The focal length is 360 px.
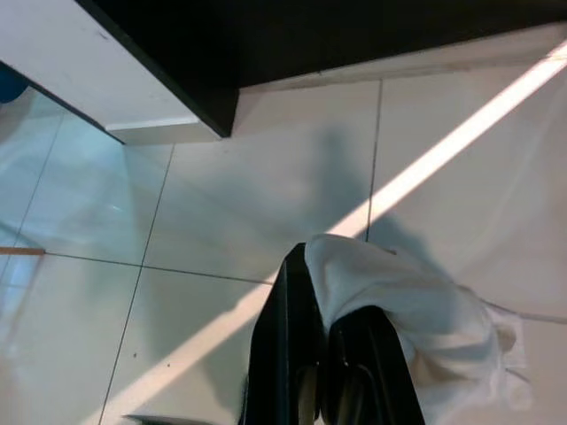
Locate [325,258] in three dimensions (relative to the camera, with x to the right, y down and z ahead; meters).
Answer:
(0.010, 0.012, 0.084)

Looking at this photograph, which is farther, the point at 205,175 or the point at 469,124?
the point at 205,175

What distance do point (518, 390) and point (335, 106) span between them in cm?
69.7

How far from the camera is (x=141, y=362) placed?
902 mm

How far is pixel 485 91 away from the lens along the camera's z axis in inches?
32.00

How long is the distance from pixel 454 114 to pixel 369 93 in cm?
20.2

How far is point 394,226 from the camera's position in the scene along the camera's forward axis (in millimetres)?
790

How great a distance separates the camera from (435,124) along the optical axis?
0.826 m

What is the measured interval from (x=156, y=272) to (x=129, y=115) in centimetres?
43.8

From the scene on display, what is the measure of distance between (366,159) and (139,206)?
66.9 cm

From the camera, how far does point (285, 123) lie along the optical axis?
956mm

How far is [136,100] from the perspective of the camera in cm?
91.2

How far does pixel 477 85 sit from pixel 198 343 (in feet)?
2.924

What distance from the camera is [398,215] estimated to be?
79.4 centimetres

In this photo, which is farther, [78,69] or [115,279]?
[115,279]

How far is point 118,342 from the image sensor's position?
3.100 feet

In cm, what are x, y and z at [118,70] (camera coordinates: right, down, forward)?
(-37.1, -31.0, 80.2)

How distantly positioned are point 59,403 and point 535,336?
1114 mm

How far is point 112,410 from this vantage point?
89.0 centimetres

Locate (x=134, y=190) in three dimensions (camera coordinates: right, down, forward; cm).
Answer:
(-45.6, -5.5, 109.5)
